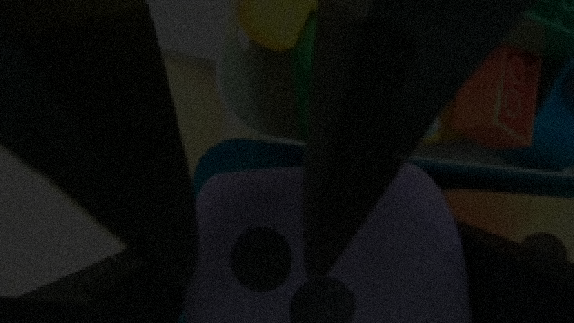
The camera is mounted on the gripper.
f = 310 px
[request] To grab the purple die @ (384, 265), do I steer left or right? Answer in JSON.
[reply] {"answer": "right"}
